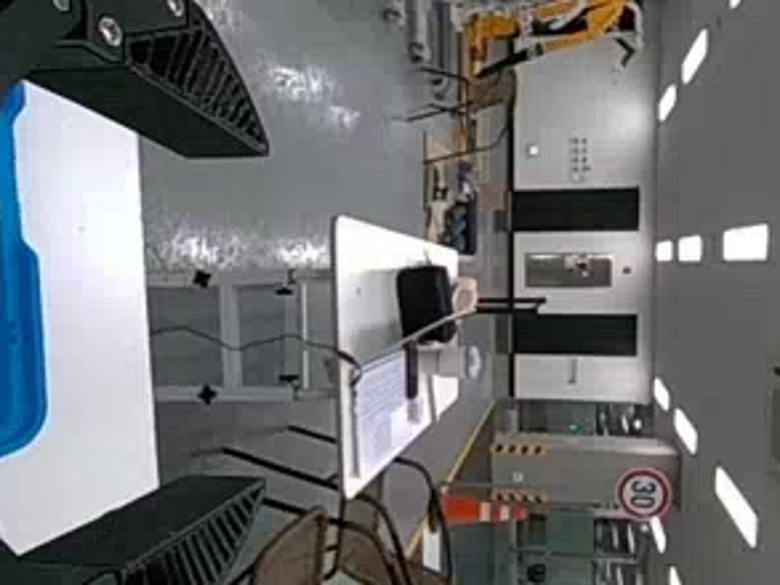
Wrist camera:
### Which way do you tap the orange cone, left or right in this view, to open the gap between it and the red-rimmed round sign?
Left.

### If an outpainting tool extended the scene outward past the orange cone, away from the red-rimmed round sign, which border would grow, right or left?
Left.

